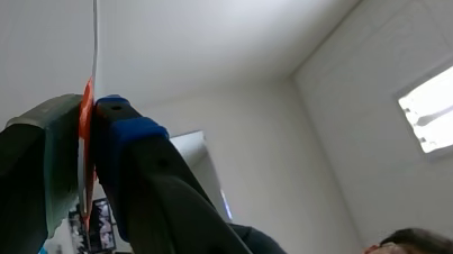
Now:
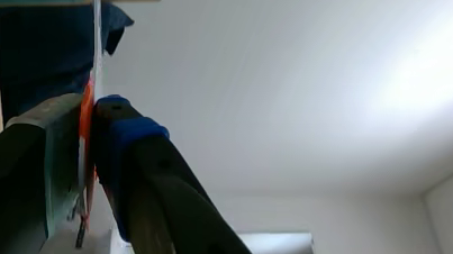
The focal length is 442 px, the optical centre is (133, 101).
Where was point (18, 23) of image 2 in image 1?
out of view
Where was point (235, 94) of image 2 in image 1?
[97, 11]
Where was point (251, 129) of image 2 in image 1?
[123, 44]
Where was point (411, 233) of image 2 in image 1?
[287, 111]
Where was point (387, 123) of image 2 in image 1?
[249, 14]
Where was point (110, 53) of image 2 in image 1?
out of view
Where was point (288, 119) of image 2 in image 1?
[157, 27]
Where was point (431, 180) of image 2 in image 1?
[296, 60]
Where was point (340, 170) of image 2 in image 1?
[217, 67]
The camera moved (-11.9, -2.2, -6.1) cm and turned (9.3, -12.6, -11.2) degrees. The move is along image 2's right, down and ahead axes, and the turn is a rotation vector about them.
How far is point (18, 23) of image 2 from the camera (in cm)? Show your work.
Same point in image 1: out of view, so can't triangulate
Depth ≈ 54.0 cm
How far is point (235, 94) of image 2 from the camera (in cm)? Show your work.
Same point in image 1: (97, 11)
Lens distortion: small
Corrected for the turn = (97, 11) rotated by (-9.3, 12.6, 11.2) degrees = (205, 88)
Shift in x = 205 − 235 = -30 px
Pixels from centre = 205 − 133 = 72 px
Depth = (focal length × move right − pixels from centre × move ahead) ÷ shift = (442 × (-11.9) − 72 × (-6.1)) ÷ (-30) = (-5259.8 − (-439.2)) ÷ (-30) = -4820.6 ÷ (-30) = 160.7 cm
